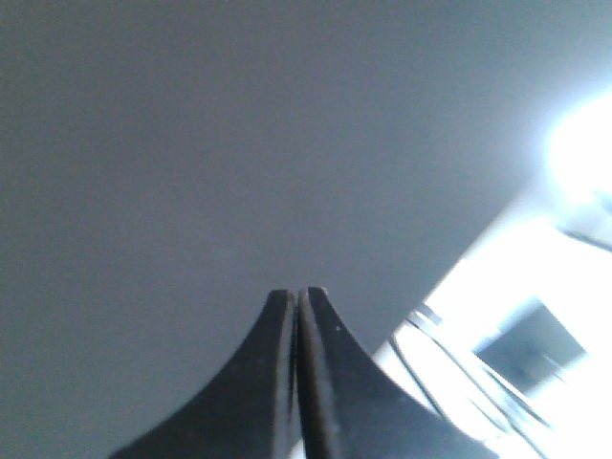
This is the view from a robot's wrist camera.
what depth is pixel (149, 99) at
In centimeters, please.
28.0cm.
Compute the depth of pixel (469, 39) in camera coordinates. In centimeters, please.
33.6cm from the camera.
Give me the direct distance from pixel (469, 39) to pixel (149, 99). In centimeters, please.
roughly 22.5cm
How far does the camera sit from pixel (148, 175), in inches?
The camera is 11.5in from pixel (148, 175).
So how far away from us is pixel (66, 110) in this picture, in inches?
I'd say 10.7in.
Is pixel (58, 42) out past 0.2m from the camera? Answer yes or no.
yes
